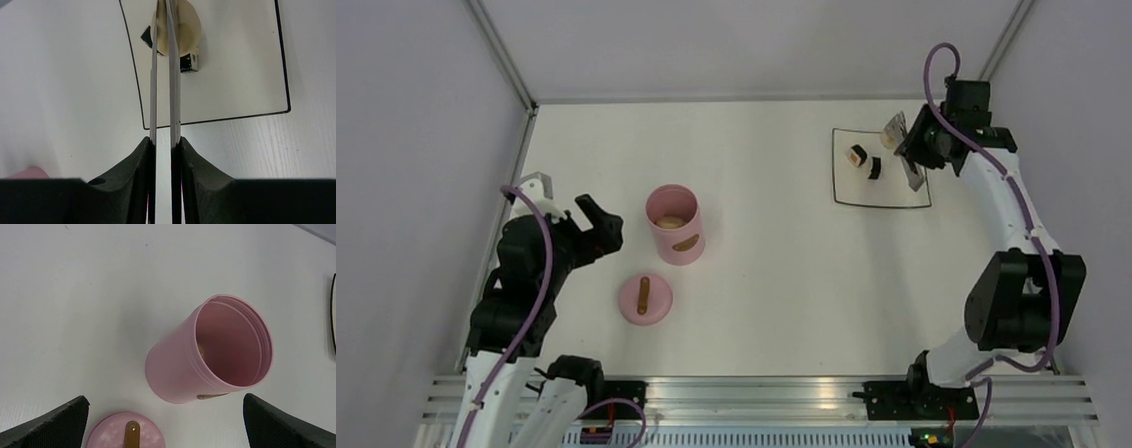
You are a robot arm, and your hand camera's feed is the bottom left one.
[INFO] the lunch box near (x=178, y=363) - width: 10 cm
[INFO] measured depth of the lunch box near (x=178, y=363): 30 cm
